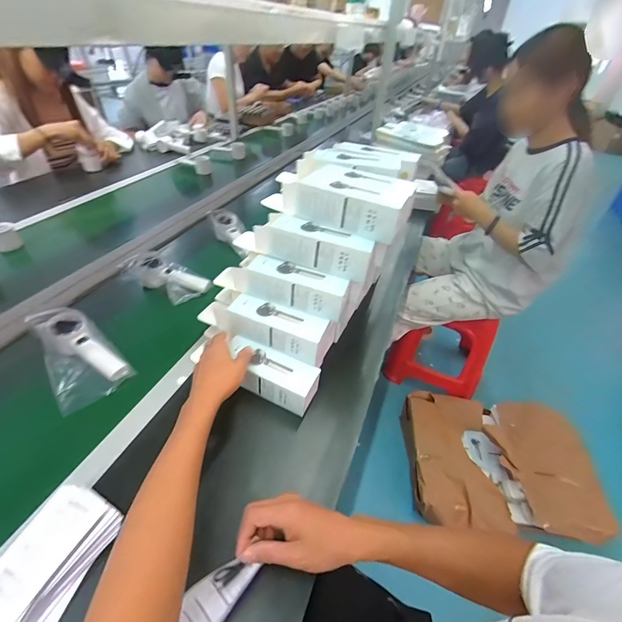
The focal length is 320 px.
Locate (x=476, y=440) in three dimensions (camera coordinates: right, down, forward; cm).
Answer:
(64.8, 50.6, 126.6)

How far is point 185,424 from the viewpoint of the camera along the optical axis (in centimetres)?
36.2

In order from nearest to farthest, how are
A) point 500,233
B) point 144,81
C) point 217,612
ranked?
1. point 217,612
2. point 500,233
3. point 144,81

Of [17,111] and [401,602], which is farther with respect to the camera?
[17,111]

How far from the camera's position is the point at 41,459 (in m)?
0.55

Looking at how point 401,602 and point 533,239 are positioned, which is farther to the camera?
point 533,239

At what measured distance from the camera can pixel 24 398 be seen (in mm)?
603

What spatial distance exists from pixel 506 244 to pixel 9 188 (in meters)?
1.83

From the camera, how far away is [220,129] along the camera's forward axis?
5.951ft

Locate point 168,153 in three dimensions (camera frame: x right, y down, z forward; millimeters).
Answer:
(-710, -787, 1612)

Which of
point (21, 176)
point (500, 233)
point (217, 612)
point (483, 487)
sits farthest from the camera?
point (21, 176)

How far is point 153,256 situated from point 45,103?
1.12 m

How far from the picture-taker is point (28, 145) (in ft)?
3.72

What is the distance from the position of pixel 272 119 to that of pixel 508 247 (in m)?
2.00

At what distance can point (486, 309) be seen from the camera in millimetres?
1129

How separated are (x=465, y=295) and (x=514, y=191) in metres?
0.36

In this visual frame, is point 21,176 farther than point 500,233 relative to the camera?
Yes

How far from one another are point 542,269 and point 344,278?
2.539 ft

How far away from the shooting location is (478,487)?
43.90 inches

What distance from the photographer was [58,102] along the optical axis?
50.90 inches

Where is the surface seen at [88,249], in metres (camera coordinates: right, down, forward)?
(-1.002, -0.278, 1.456)

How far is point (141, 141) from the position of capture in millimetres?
1578

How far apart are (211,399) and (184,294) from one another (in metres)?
0.37
